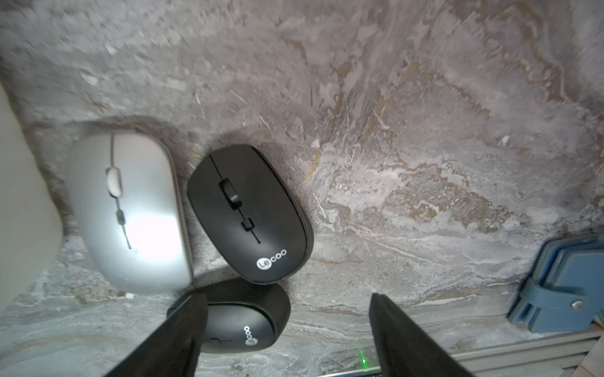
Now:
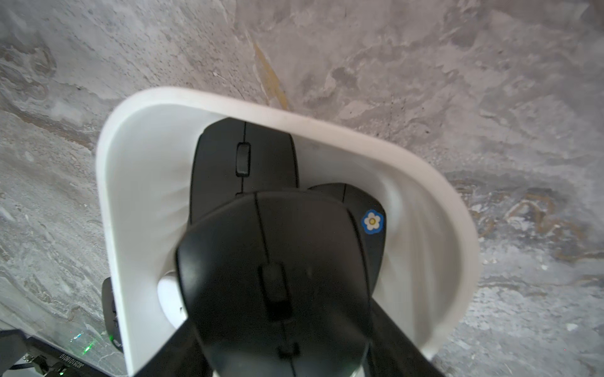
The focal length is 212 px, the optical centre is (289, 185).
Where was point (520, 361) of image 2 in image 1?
[233, 77]
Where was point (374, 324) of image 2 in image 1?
on the gripper
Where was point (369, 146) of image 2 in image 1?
moved
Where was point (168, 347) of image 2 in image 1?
on the gripper
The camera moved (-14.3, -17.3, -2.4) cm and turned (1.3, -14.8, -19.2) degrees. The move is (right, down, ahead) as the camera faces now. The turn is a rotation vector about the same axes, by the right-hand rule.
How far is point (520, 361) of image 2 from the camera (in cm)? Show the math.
Same point in image 1: (233, 77)
Lens distortion: small, but non-square pixels can throw off triangulation
Estimated depth: about 14.9 cm
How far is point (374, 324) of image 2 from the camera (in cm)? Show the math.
Same point in image 1: it moves with the camera, so can't triangulate
Estimated depth: about 7.3 cm
